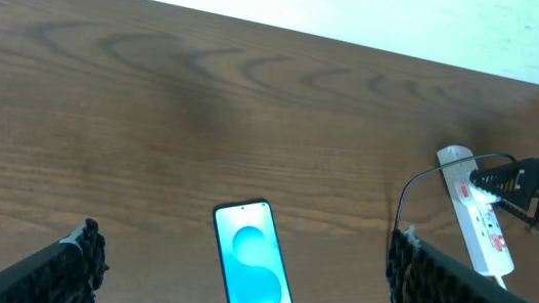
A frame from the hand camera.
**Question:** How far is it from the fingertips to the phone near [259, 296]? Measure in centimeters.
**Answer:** 32.3 cm.

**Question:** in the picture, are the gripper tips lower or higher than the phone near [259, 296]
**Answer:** Higher.

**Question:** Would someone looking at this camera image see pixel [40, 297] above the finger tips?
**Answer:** No.

